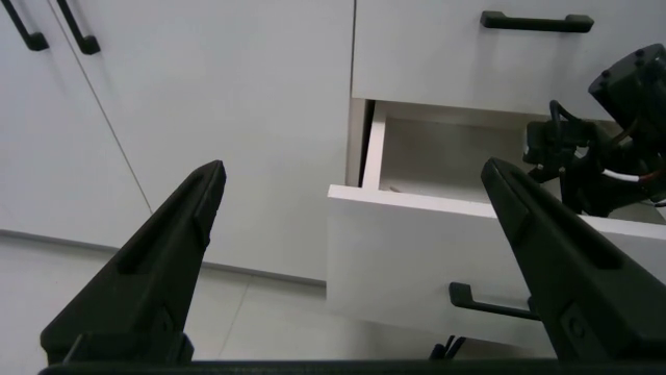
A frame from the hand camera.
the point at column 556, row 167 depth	34 cm.
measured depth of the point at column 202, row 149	52 cm.
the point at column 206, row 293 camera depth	75 cm.
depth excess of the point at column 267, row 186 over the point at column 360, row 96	12 cm.
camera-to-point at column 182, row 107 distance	48 cm.
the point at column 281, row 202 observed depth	57 cm.
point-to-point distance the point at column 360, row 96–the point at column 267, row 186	22 cm.
